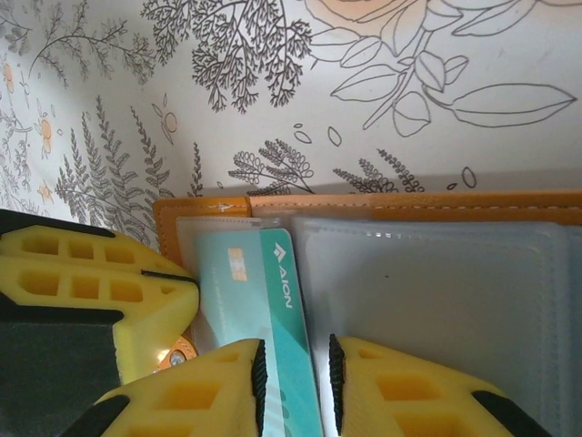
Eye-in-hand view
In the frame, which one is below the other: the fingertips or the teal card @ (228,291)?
the fingertips
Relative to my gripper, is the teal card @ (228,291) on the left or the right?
left
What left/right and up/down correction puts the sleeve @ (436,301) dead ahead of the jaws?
right 3.1 cm and up 2.2 cm
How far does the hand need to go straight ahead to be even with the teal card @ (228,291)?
3.1 cm
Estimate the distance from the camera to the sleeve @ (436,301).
7.9 cm
